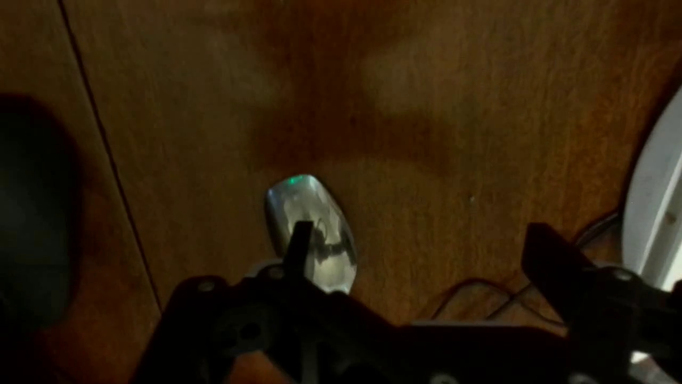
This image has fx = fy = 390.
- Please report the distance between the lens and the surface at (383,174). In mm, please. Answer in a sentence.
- In this image, the depth of the surface at (383,174) is roughly 197 mm.
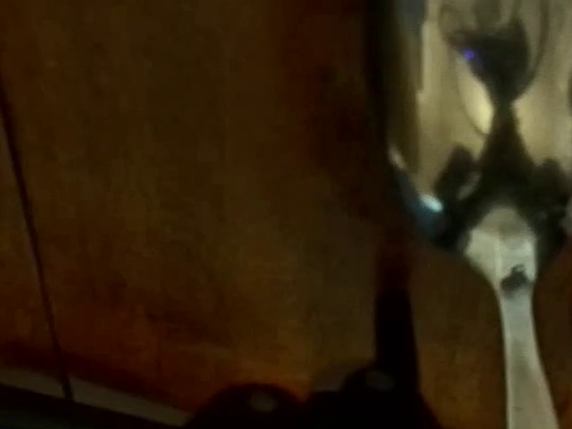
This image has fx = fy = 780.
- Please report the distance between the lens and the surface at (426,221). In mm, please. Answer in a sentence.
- In this image, the depth of the surface at (426,221) is roughly 135 mm.
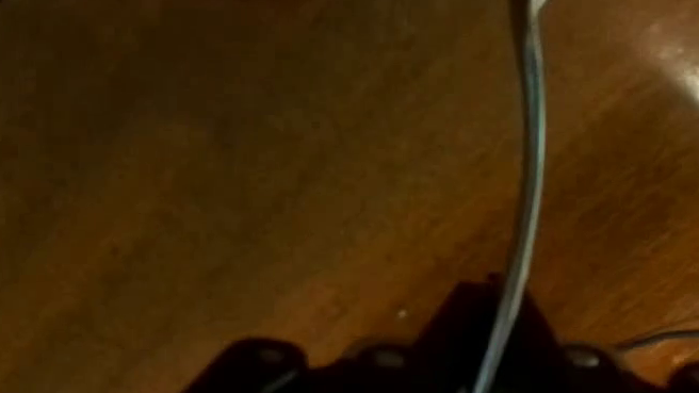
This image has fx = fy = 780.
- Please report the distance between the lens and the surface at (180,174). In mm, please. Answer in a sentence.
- In this image, the depth of the surface at (180,174) is roughly 196 mm.
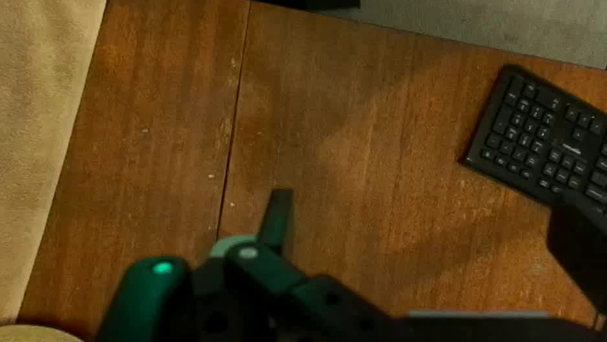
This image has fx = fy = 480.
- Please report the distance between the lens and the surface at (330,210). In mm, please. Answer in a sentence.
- In this image, the depth of the surface at (330,210) is roughly 568 mm.
